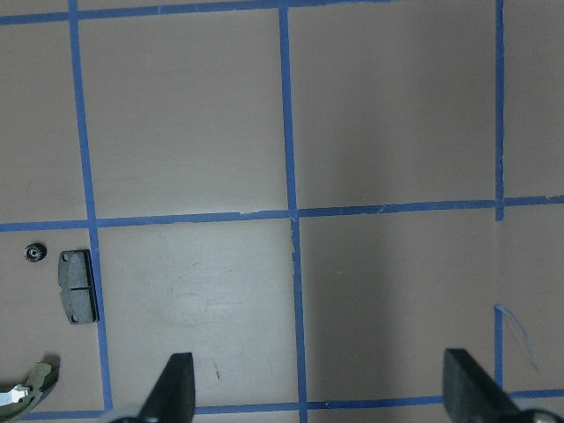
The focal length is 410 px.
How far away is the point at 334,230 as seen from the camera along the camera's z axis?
487 millimetres

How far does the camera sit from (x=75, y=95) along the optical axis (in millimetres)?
474

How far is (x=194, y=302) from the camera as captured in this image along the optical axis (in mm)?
497

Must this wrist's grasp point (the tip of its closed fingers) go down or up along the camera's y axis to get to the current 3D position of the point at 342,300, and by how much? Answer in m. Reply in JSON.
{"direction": "down", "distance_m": 0.048}

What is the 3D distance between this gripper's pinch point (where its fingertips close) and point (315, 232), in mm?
330

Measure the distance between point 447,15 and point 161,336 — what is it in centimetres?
50.5

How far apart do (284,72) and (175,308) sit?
1.014 feet

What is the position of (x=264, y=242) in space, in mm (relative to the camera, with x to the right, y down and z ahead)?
(-23, 35, 489)

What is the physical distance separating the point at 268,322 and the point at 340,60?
322 millimetres

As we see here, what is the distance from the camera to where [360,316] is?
0.497 meters

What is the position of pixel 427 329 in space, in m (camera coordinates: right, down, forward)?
(0.175, 0.141, 0.498)

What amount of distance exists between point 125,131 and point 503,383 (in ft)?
1.805

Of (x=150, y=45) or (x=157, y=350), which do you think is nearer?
(x=150, y=45)

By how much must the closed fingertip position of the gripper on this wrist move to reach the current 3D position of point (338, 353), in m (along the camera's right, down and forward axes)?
(0.054, 0.115, 0.341)

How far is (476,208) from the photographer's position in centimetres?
48.3

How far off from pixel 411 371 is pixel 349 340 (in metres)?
0.086

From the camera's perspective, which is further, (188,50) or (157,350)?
(157,350)

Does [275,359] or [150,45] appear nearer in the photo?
[150,45]

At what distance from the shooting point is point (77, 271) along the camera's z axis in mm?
484

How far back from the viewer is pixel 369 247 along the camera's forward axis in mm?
489

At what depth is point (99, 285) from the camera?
49.5 cm

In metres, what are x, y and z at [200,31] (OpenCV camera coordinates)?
(-0.096, -0.208, 0.467)

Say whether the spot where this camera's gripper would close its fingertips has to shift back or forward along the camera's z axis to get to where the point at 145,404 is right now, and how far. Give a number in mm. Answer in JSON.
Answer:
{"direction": "back", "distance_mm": 47}

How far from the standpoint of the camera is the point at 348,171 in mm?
481

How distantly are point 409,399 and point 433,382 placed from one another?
0.037 meters
